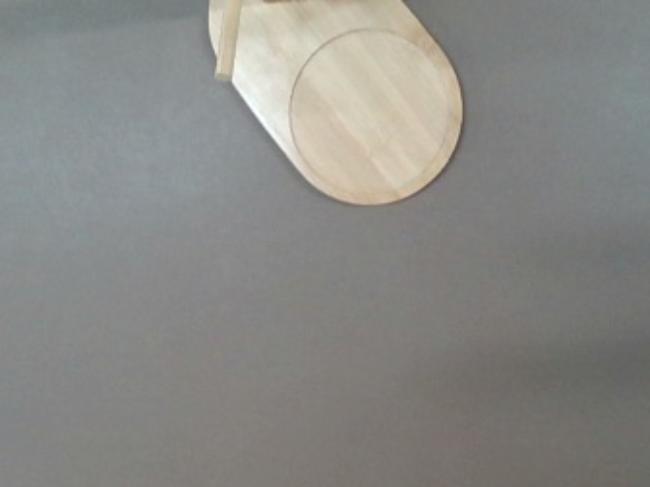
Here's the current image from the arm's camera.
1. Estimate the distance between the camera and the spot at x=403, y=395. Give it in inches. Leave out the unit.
23.5
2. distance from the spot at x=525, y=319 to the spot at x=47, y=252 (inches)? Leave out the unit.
15.1
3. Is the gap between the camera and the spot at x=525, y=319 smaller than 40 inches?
yes
